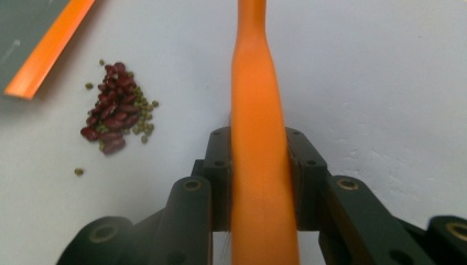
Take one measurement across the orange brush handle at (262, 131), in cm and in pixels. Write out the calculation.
True span ≈ 2.1 cm
Endpoints: (233, 133), (285, 131)
Span in pixels = sqrt((285 - 233)^2 + (133 - 131)^2) = 52 px
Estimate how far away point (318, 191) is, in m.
0.076
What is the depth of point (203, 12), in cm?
24.9
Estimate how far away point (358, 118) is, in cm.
18.0
